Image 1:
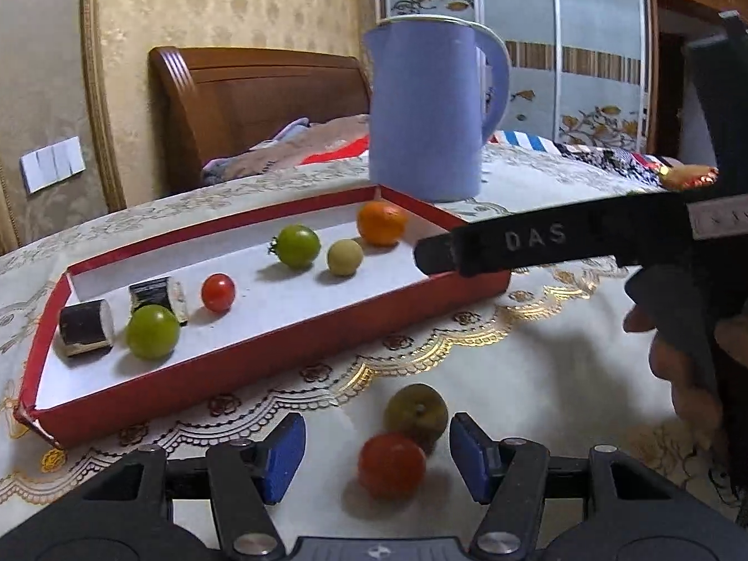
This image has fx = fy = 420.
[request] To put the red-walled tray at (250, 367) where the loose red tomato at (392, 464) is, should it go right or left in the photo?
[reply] right
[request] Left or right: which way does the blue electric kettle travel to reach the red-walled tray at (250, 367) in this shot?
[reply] left
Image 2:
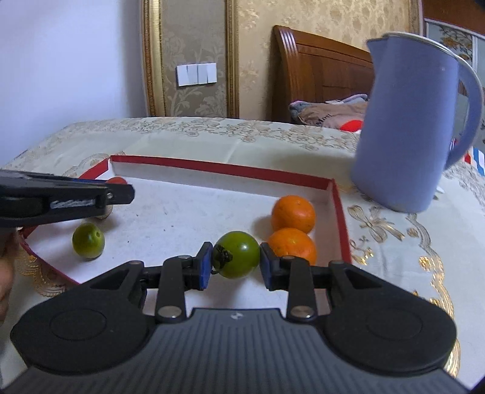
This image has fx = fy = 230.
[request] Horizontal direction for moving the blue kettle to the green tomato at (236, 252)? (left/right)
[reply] left
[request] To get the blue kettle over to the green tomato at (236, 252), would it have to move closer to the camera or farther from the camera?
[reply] closer
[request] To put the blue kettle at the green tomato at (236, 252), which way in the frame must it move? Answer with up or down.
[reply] down
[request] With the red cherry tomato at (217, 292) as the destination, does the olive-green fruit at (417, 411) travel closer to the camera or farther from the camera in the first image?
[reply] farther
